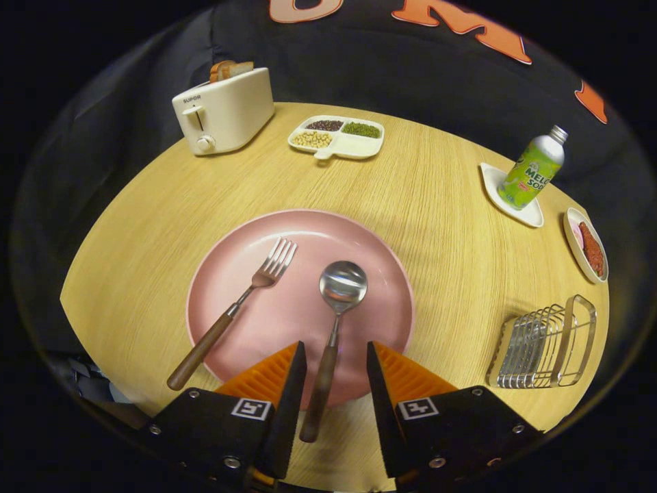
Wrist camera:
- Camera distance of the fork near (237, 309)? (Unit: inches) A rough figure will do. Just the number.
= 7
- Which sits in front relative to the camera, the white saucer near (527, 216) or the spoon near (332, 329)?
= spoon
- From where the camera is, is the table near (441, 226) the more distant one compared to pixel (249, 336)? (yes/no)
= Yes.
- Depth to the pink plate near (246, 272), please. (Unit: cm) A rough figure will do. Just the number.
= 22
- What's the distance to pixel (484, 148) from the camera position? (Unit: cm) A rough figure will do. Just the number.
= 40
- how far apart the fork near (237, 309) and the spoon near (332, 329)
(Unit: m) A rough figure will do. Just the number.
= 0.09
